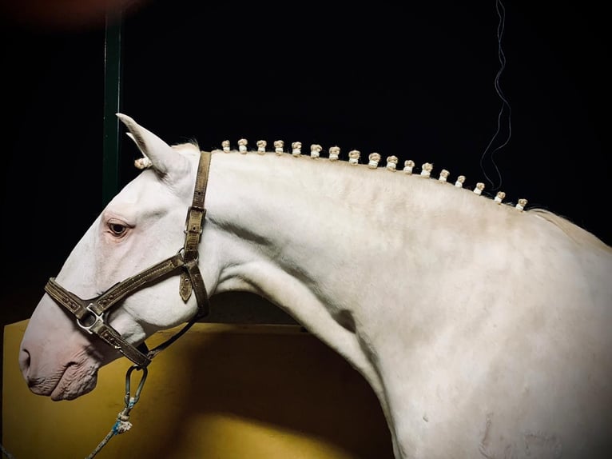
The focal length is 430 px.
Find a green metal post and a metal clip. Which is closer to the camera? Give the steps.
Green metal post: pixel (112, 107), depth ~ 120.7 cm
Metal clip: pixel (138, 389), depth ~ 89.0 cm
Compare the depths: 89.0 < 120.7
Closer to the camera: metal clip
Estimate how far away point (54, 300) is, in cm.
81.1
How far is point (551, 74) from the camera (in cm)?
165.0
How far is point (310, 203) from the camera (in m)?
0.79
